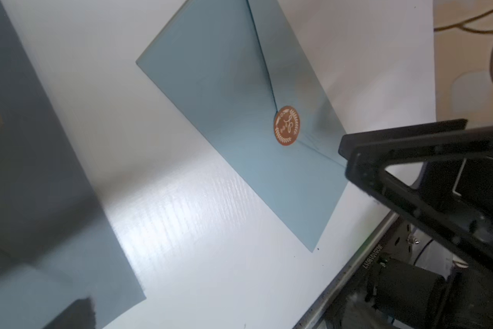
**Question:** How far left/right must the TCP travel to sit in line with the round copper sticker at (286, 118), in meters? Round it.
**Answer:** 0.05 metres right.

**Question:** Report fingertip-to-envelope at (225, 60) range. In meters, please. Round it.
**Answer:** 0.14 metres.

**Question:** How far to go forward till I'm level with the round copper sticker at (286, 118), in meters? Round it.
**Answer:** 0.14 metres.

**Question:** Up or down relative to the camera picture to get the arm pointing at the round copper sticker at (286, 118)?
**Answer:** Up.

